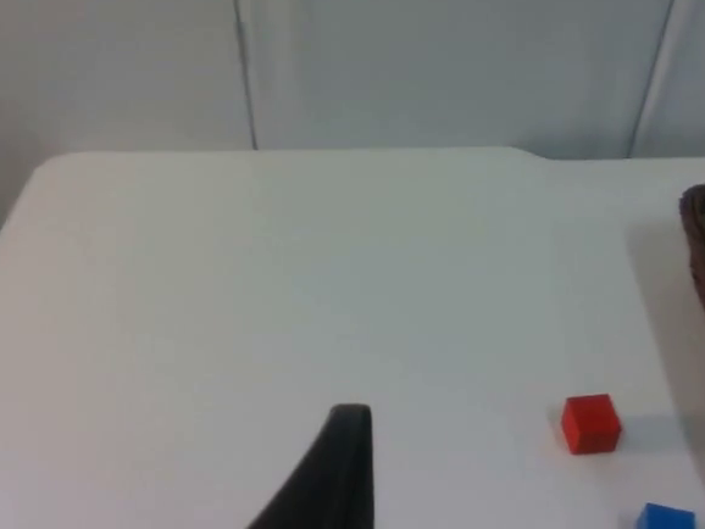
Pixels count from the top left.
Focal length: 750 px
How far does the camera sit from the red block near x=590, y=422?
The depth is 49.6 cm.
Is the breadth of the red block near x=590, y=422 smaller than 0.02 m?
Nope
